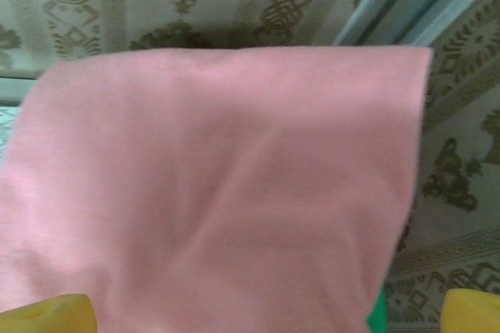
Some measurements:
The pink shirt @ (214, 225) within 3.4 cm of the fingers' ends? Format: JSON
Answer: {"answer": false}
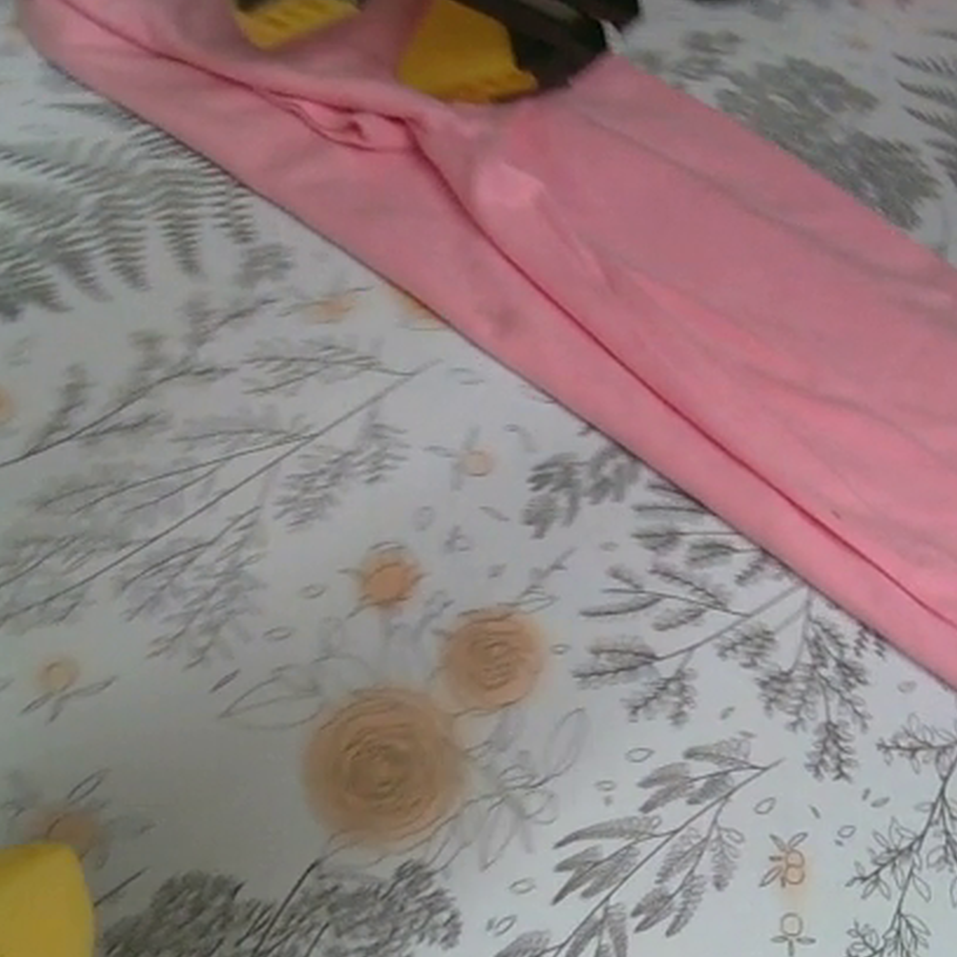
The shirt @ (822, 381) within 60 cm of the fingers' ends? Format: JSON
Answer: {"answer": true}
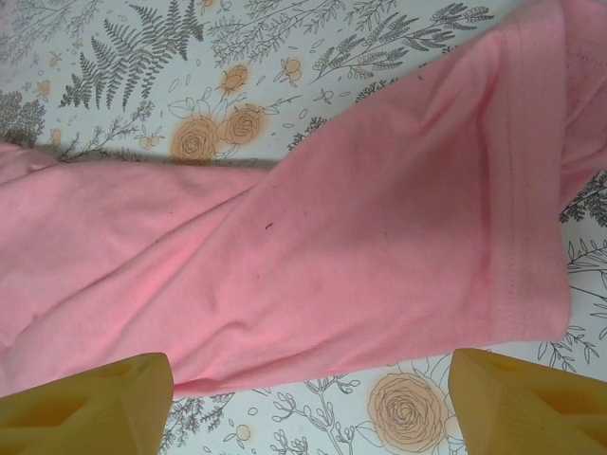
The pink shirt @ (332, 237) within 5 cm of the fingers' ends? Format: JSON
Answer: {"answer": false}
